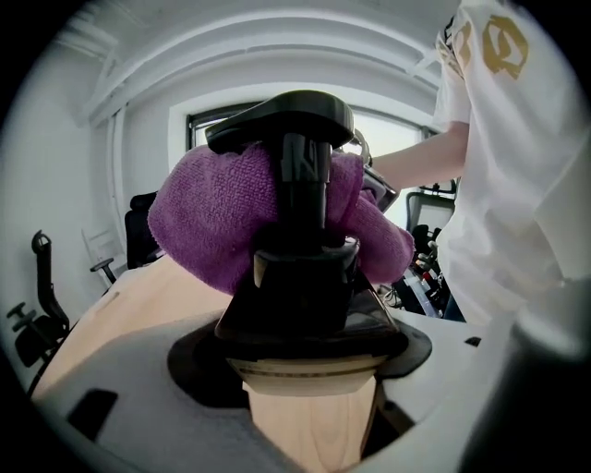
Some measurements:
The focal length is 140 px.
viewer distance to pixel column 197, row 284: 12in
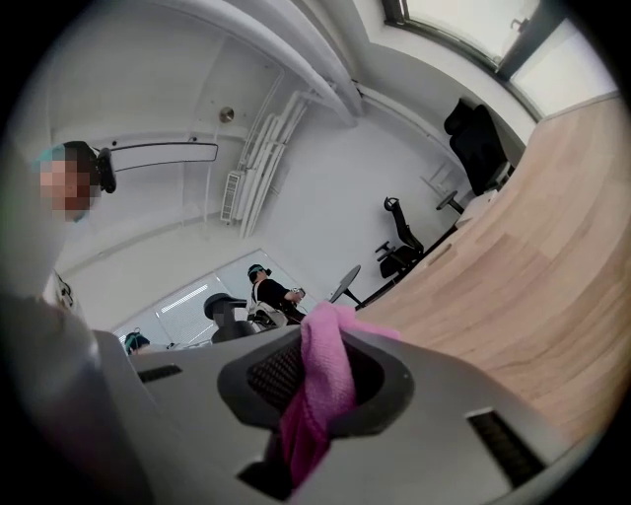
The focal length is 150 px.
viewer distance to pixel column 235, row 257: 97in
